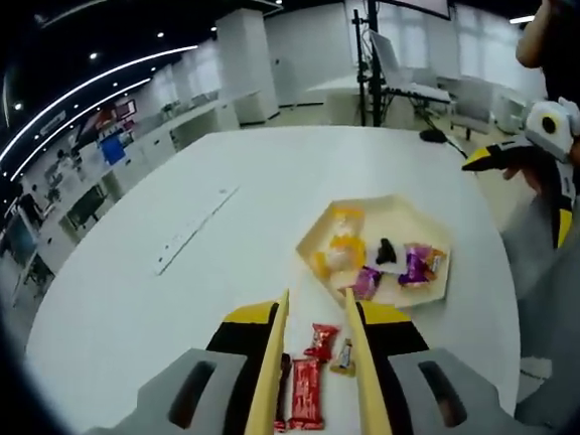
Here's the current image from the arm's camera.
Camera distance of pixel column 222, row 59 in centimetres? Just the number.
341.4
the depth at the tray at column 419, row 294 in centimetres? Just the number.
20.8
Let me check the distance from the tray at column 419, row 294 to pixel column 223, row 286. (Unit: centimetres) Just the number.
27.0
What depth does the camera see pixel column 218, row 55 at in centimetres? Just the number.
357.9
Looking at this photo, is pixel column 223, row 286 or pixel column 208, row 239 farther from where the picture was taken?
pixel column 208, row 239
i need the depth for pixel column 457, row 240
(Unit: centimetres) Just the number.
26.1
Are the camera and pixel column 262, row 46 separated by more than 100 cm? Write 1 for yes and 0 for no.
1
